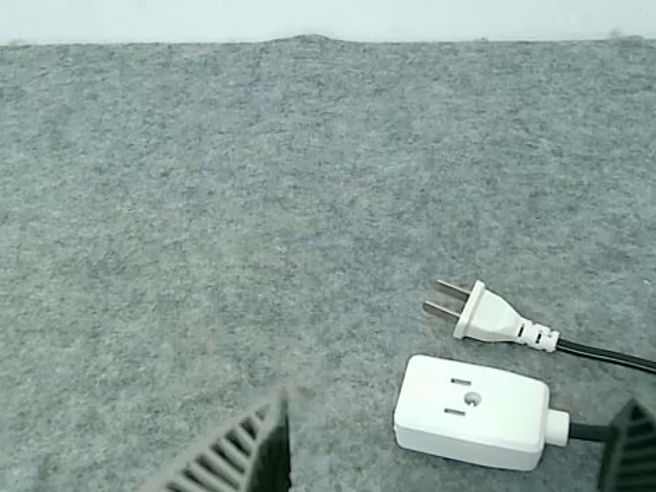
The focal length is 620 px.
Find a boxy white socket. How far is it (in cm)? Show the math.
Pixel: (476, 412)
Edges: (398, 399), (568, 433)
Span in pixels = sqrt((568 - 398)**2 + (433 - 399)**2) = 173 px
Physical span ~ 5.8 cm
Depth = focal length * physical span / span in pixels = 620 * 5.8 / 173 = 20.8 cm
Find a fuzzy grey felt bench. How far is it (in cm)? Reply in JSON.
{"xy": [121, 218], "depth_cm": 30.8}
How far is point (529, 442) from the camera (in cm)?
20.8
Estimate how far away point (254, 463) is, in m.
0.10
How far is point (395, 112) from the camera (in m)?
0.35
